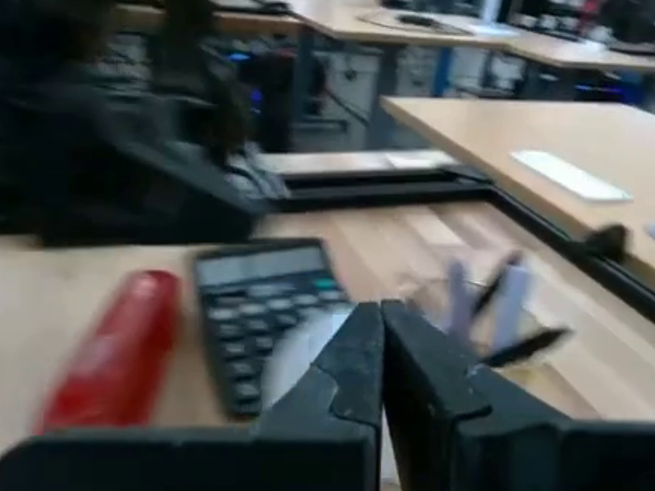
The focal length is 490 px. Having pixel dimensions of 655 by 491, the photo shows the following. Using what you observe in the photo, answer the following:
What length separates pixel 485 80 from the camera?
4.098m

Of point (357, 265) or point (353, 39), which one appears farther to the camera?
point (353, 39)

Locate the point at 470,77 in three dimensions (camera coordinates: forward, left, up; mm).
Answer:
(4060, -1188, 1391)

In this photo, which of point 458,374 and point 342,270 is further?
point 342,270

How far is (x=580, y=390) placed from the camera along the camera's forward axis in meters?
0.361

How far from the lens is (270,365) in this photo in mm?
322

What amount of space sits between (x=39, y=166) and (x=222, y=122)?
1.095 feet

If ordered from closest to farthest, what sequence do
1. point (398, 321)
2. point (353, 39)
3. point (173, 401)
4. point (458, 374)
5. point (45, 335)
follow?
point (458, 374), point (398, 321), point (173, 401), point (45, 335), point (353, 39)

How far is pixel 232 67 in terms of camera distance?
48.3cm

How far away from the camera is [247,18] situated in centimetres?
186.2

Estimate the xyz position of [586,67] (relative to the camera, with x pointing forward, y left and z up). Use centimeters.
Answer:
(220.3, -117.4, 80.8)

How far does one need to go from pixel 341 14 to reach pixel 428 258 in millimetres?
1802

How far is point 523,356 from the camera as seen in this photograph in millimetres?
240

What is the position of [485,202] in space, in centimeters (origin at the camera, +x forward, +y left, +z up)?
(64.5, -20.9, 5.6)

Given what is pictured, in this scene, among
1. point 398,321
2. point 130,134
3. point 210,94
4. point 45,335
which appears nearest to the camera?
point 398,321

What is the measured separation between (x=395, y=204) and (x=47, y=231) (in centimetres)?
48.0

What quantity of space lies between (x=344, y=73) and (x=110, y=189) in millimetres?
3882

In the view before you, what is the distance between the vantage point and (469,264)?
505mm

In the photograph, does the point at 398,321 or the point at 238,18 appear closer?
the point at 398,321

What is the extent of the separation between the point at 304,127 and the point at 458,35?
1407 mm

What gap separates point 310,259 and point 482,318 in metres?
0.168

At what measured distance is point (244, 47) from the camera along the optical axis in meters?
2.653

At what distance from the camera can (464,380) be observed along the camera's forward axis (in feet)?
0.226
